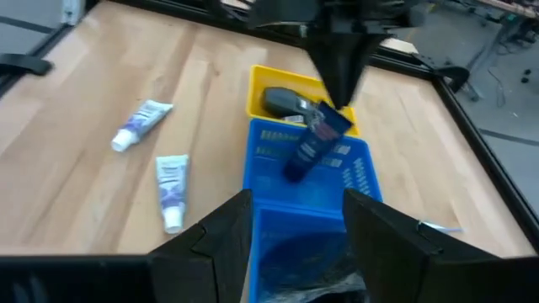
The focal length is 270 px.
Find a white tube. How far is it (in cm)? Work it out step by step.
Position in the image: (152, 110)
Opposite edges: (131, 116), (147, 131)
Apparent span = √((147 − 131)² + (131 − 116)²) = 22 px
Real span ≈ 2.7 cm
Depth = focal length × real span / apparent span = 270 × 2.7 / 22 = 33.1 cm
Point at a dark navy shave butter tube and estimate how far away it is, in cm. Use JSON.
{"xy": [328, 126], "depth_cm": 28.7}
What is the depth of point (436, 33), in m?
3.41
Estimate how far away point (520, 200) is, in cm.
41.7
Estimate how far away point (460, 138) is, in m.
0.52
